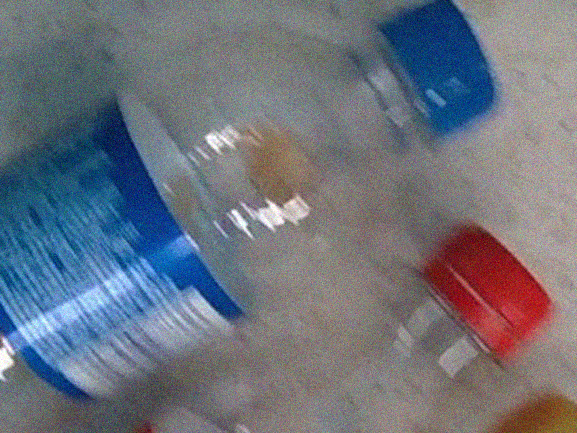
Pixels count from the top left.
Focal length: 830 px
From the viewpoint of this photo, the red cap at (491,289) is 17.7 cm away.
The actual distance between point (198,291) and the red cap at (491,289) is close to 6.3 cm.
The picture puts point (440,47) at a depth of 17.8 cm.
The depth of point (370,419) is 21.8 cm.
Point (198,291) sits 16.8 cm from the camera.
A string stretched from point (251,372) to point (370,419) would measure 3.4 cm.
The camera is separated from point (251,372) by 22.0 cm.
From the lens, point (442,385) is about 21.7 cm away.
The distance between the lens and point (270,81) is 21.8 cm.
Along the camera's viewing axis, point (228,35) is 21.9 cm out.
